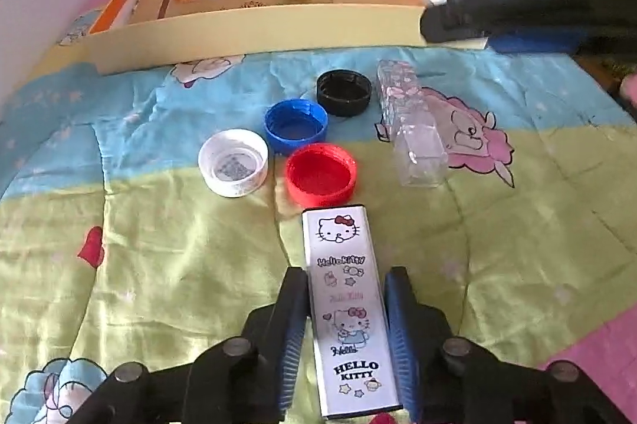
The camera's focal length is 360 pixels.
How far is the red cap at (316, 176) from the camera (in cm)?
15.1
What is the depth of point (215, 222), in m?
0.141
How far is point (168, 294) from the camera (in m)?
0.118
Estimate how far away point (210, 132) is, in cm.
17.4
